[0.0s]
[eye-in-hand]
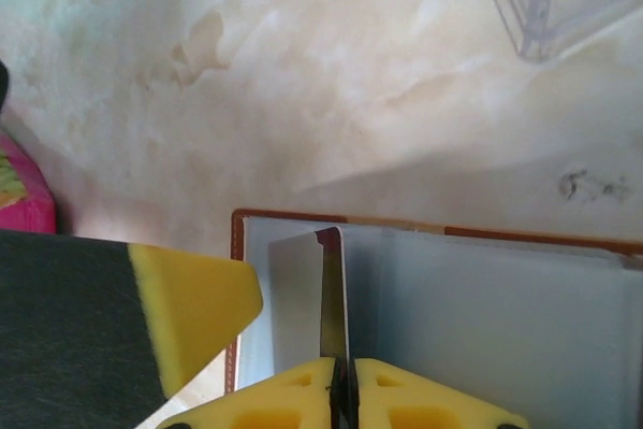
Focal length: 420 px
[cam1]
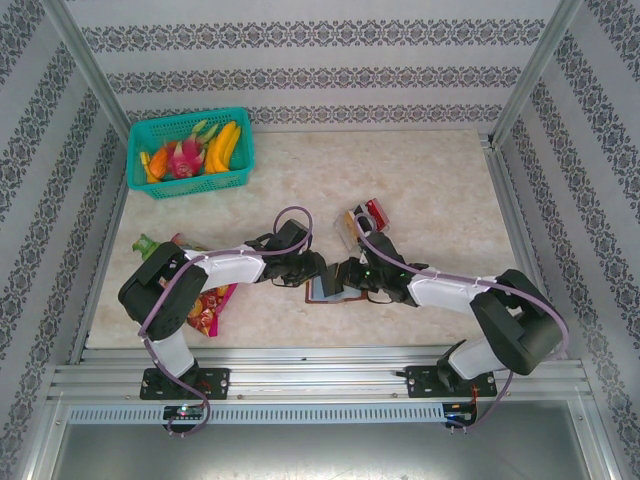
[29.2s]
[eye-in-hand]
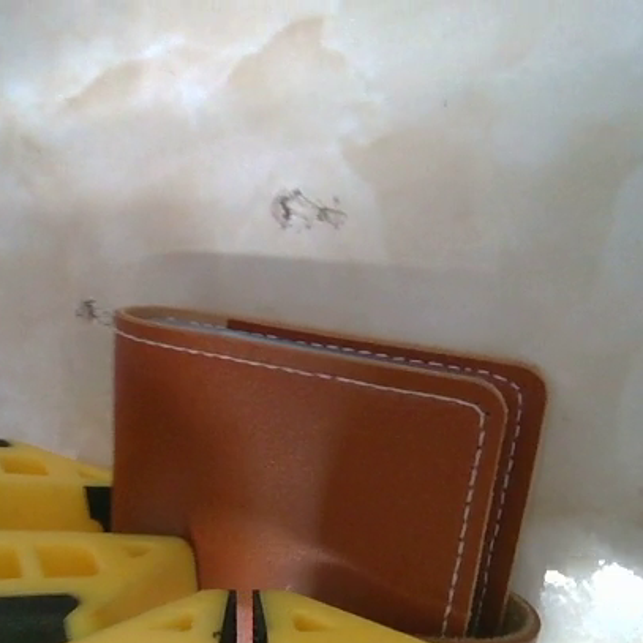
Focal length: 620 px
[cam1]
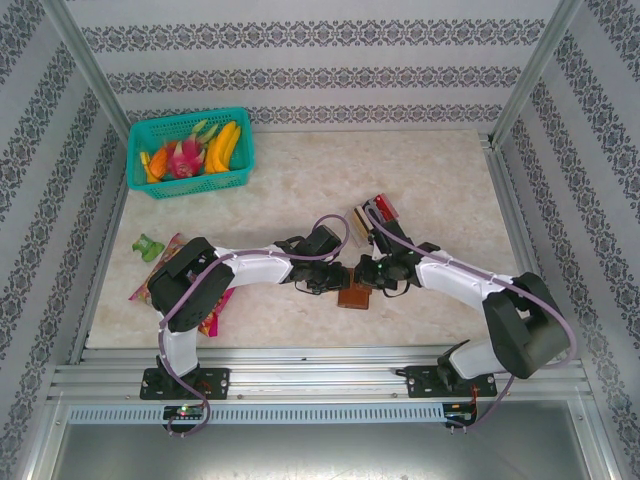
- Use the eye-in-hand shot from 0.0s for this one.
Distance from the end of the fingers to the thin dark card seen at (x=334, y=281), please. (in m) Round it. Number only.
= 0.03
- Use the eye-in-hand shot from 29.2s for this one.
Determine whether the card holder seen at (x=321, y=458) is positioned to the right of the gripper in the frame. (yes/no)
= Yes
